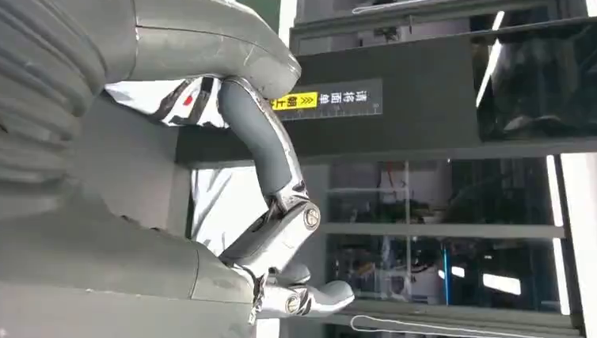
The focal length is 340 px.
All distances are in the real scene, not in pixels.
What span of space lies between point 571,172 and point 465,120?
84.05 inches

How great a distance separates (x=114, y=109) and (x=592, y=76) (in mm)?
522

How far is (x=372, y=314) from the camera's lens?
2.238 metres

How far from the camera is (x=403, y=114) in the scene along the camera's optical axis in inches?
15.48

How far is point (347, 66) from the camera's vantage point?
42.6cm

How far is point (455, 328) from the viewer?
1989 millimetres

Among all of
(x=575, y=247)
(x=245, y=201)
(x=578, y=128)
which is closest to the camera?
(x=578, y=128)

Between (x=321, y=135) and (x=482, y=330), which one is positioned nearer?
(x=321, y=135)

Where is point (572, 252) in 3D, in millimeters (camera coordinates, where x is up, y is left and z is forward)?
(-484, -1578, 1923)

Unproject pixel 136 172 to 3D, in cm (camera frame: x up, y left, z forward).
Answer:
(-0.4, 20.0, 42.4)

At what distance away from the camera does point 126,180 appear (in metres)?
0.408

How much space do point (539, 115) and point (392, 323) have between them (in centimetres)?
209.3

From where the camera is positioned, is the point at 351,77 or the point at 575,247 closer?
the point at 351,77

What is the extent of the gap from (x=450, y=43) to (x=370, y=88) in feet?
0.331

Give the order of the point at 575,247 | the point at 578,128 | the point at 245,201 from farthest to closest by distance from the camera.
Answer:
1. the point at 575,247
2. the point at 245,201
3. the point at 578,128

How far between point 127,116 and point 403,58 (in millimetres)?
338

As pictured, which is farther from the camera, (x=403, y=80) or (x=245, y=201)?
(x=245, y=201)

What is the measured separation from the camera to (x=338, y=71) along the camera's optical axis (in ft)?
1.406

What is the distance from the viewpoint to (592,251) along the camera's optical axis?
187.6 centimetres

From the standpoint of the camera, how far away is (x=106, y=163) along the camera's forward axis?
0.383m

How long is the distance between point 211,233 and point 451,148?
37.7 centimetres

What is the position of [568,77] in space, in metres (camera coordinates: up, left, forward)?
(0.097, -0.284, 0.355)

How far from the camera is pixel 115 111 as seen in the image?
399 millimetres
